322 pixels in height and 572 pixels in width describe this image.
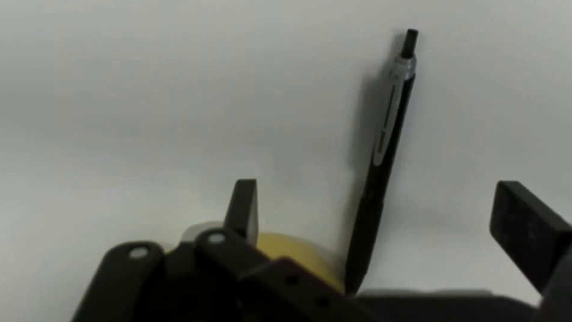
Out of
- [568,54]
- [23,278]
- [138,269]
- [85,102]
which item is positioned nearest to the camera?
[138,269]

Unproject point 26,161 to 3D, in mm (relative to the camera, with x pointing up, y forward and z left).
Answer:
(0, 225, 131)

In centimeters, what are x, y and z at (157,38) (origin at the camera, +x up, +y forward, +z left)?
(5.4, 19.4, 5.7)

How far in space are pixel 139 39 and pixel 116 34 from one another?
0.033ft

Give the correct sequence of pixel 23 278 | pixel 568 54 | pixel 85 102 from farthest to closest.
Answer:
pixel 23 278 > pixel 85 102 > pixel 568 54

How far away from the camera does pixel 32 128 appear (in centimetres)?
21.7

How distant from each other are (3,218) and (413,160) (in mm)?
216

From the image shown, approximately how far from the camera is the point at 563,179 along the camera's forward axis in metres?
0.200

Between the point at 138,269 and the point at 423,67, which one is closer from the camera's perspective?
the point at 138,269

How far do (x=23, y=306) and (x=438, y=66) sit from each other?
26.3cm

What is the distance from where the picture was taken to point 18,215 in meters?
0.238

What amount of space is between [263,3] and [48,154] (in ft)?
0.432

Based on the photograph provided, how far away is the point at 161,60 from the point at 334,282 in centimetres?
13.8

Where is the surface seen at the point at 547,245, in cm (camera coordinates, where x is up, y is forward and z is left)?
(-2.5, 12.7, -7.6)

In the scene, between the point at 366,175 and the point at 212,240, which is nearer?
the point at 212,240

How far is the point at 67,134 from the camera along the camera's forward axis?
0.711 feet

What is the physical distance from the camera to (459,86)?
189 millimetres

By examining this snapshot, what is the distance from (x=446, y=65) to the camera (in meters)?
0.186

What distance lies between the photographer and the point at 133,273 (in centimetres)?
10.2

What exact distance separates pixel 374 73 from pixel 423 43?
0.078ft

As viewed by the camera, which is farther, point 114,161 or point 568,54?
point 114,161

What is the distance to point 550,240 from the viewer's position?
126 mm

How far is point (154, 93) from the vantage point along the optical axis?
20.4 centimetres
